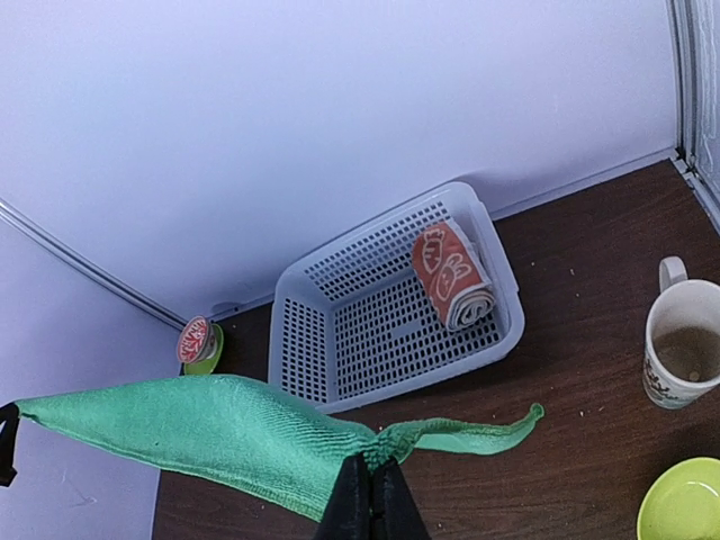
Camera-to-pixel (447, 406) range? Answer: 461 mm
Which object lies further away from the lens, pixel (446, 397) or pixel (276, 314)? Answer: pixel (276, 314)
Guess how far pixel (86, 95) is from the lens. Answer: 423 mm
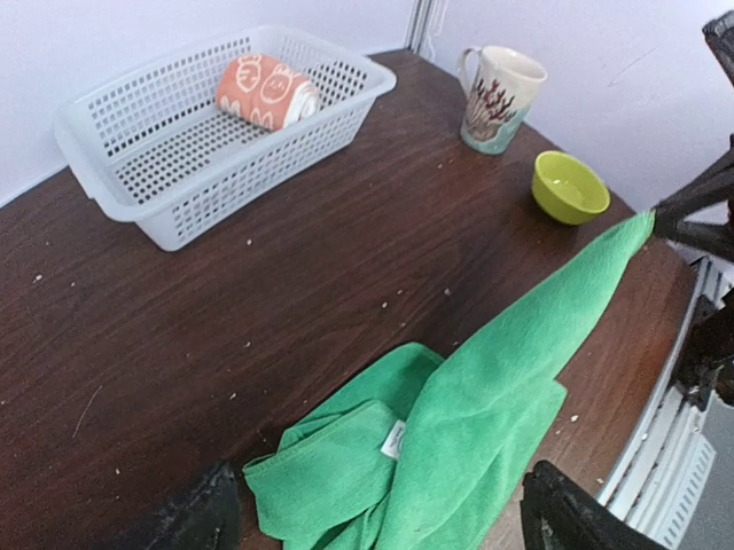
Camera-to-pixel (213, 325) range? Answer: 324 mm
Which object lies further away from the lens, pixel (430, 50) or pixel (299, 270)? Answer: pixel (430, 50)
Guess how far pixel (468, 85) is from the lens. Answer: 506 mm
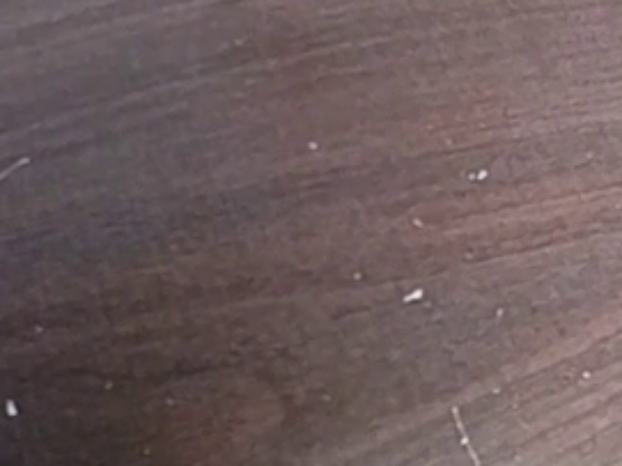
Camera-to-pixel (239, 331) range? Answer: 218 mm
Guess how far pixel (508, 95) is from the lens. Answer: 259 mm
